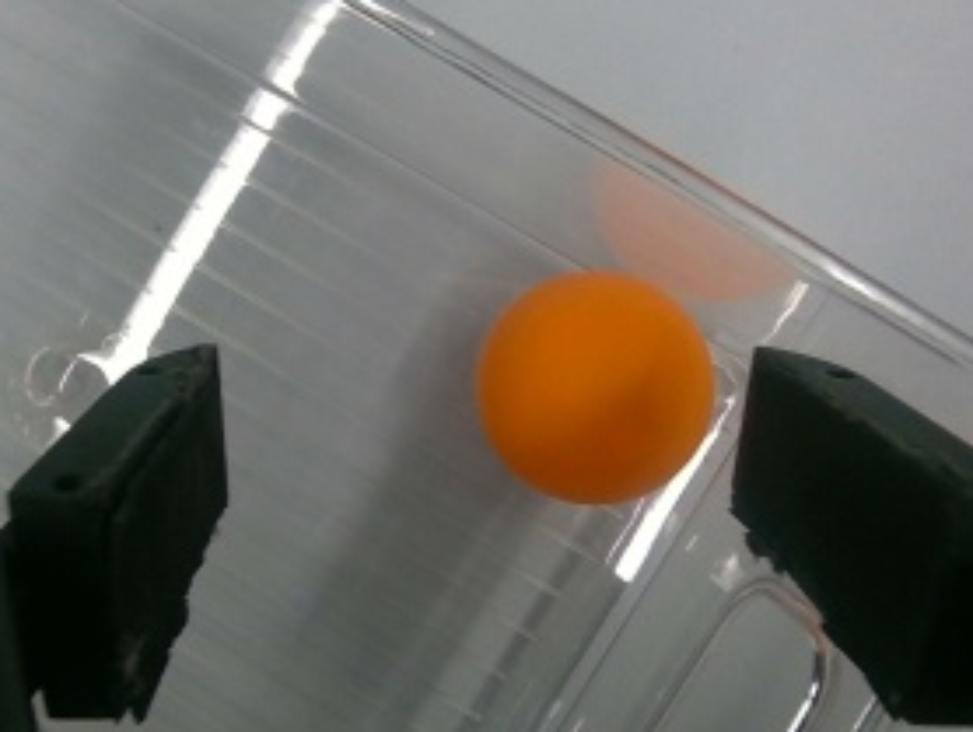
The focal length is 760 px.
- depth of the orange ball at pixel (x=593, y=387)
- The camera is separated from the orange ball at pixel (x=593, y=387) by 12.5 cm.
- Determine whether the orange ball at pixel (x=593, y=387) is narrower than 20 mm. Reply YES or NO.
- NO
